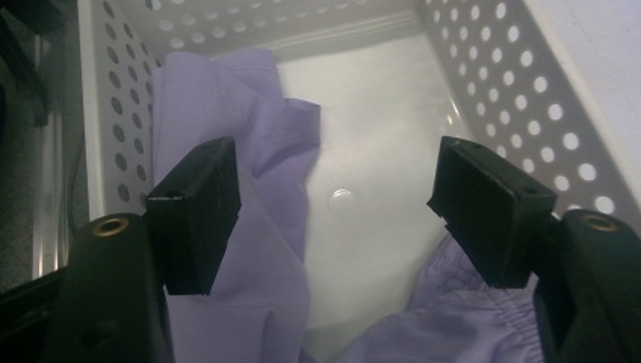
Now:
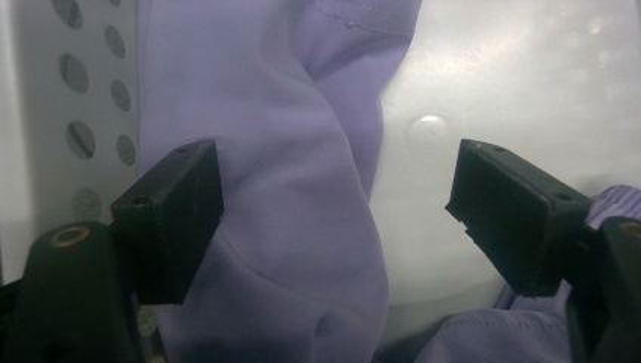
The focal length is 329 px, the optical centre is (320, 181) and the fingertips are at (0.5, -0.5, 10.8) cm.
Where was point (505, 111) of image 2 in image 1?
[391, 180]
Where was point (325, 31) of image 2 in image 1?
[262, 146]
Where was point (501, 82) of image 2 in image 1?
[384, 163]
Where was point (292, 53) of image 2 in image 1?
[243, 162]
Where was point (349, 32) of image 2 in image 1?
[275, 146]
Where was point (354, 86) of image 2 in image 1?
[284, 177]
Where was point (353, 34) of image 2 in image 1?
[277, 146]
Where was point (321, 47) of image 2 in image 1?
[260, 156]
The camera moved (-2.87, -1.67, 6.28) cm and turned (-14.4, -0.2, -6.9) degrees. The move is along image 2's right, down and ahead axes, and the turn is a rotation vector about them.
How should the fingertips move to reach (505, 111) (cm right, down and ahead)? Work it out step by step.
Match in image 1: (391, 180)
Lens distortion: small
Corrected for the turn = (391, 180) rotated by (14.4, 0.2, 6.9) degrees = (399, 105)
Disparity in x = 399 - 505 = -106 px
Pixels from centre = 399 - 320 = 79 px
Depth = (focal length · move right - pixels from centre · move ahead) / disparity = (329 · (-2.87) - 79 · 6.28) / (-106) = (-944.23 - 496.12) / (-106) = -1440.35 / (-106) = 13.6 cm
Right of the camera = (x - centre x) · depth / focal length = (505 - 320) · 13.6 / 329 = 7.6 cm
Down from the camera = (y - centre y) · depth / focal length = (111 - 181) · 13.6 / 329 = -2.9 cm
Offset = (right, down, depth) - fingertips = (7.6, -2.9, 13.6) - (0.5, -0.5, 10.8) = (7.1, -2.4, 2.8) cm
Is that point where the fingertips would close? no
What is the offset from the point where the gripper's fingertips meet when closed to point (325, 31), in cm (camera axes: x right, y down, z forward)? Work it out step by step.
Match in image 1: (262, 146)
Lens distortion: small
Corrected for the turn = (262, 146) rotated by (14.4, 0.2, 6.9) degrees = (270, 51)
Disparity in x = 270 - 325 = -55 px
Pixels from centre = 270 - 320 = -50 px
Depth = (focal length · move right - pixels from centre · move ahead) / disparity = (329 · (-2.87) - (-50) · 6.28) / (-55) = (-944.23 - (-314)) / (-55) = -630.23 / (-55) = 11.5 cm
Right of the camera = (x - centre x) · depth / focal length = (325 - 320) · 11.5 / 329 = 0.2 cm
Down from the camera = (y - centre y) · depth / focal length = (31 - 181) · 11.5 / 329 = -5.2 cm
Offset = (right, down, depth) - fingertips = (0.2, -5.2, 11.5) - (0.5, -0.5, 10.8) = (-0.3, -4.7, 0.7) cm
Is that point where the fingertips would close? no
